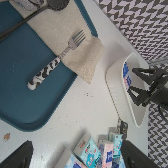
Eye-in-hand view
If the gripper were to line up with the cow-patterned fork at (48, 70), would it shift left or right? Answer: Left.
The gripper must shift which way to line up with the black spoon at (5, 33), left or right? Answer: Left.
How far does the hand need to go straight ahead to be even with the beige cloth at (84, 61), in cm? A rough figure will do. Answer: 18 centimetres.
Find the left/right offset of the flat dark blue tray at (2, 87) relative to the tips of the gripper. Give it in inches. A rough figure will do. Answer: Left: 4 inches.
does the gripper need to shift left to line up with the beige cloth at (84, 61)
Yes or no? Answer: No.
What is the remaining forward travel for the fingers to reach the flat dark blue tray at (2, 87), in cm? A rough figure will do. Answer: 7 centimetres.
